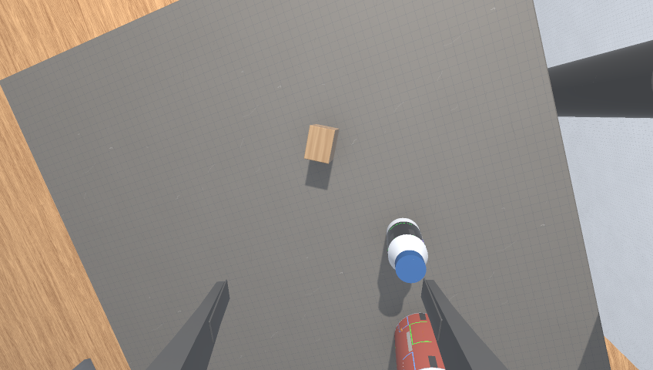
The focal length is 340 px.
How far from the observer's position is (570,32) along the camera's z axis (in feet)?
2.727

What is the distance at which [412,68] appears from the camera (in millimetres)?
398

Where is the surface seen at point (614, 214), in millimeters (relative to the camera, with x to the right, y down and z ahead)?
(734, 76, 869)

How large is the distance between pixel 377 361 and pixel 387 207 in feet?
0.739

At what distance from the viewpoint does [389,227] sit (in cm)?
42.9

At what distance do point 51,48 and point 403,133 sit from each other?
5.587 ft

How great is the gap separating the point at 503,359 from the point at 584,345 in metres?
0.099

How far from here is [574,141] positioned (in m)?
0.954

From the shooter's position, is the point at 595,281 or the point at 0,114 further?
the point at 0,114

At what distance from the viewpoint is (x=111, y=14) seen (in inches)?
54.04

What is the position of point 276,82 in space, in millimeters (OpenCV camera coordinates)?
(-62, -127, 423)

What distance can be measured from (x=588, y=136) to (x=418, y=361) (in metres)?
0.833

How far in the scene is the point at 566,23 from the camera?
836mm

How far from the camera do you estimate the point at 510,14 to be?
0.372 meters

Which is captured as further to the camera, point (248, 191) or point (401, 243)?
point (248, 191)

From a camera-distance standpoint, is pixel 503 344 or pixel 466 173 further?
pixel 503 344

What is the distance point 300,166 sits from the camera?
1.445 feet

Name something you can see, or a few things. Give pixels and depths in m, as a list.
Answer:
- block (321, 143): 0.384 m
- bottle (406, 250): 0.350 m
- can (416, 344): 0.395 m
